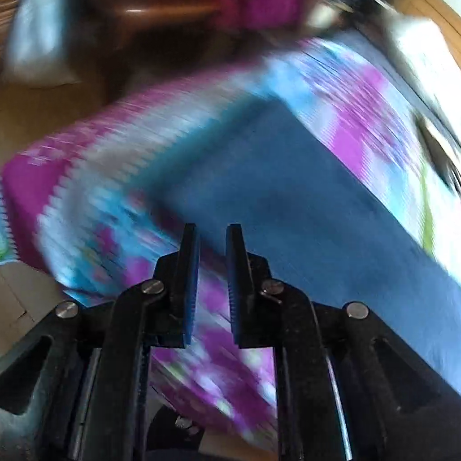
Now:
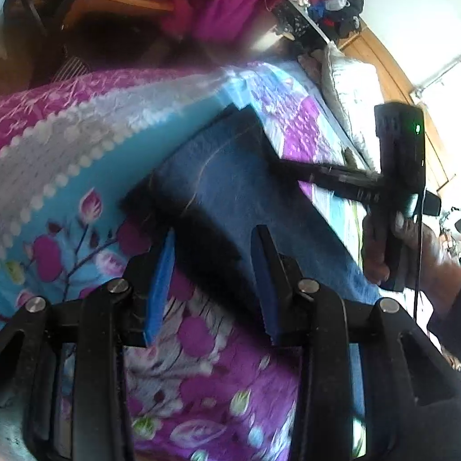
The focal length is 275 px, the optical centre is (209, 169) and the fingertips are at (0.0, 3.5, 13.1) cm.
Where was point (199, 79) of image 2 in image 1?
[241, 78]
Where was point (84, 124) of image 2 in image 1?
[131, 143]
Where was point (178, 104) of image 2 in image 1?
[216, 109]
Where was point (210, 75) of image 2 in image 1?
[254, 71]
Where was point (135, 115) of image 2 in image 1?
[174, 128]
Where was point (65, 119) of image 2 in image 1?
[115, 141]
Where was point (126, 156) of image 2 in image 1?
[167, 163]
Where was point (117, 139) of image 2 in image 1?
[159, 150]
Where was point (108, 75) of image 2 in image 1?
[152, 93]
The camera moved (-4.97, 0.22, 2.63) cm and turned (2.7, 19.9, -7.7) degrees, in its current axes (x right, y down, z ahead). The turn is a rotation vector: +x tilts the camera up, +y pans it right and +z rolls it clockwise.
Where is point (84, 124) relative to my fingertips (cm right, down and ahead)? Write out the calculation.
In image 1: (131, 143)
Lens distortion: too large to triangulate
Depth ≈ 14.5 cm
Right of the camera ≈ -7.2 cm
Down from the camera ≈ -2.6 cm
Offset = (right, down, depth) - fingertips = (-7.2, -2.6, 14.5) - (0.0, 3.5, 13.1) = (-7.2, -6.1, 1.4) cm
Between the fingers? no
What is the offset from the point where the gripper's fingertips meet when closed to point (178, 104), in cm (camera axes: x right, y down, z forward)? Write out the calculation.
In image 1: (216, 109)
Lens distortion: small
Corrected for the turn = (216, 109) rotated by (-2.7, -19.9, 7.7) degrees = (126, 115)
Shift in x = 126 - 178 = -52 px
Pixels from centre = 126 - 209 = -83 px
Depth = (focal length · move right - pixels from centre · move ahead) / shift = (275 · (-4.97) - (-83) · 2.63) / (-52) = (-1366.75 - (-218.29)) / (-52) = -1148.46 / (-52) = 22.1 cm
Right of the camera ≈ -2.5 cm
Down from the camera ≈ -5.4 cm
Offset = (right, down, depth) - fingertips = (-2.5, -5.4, 22.1) - (0.0, 3.5, 13.1) = (-2.5, -8.9, 9.0) cm
Between the fingers? no
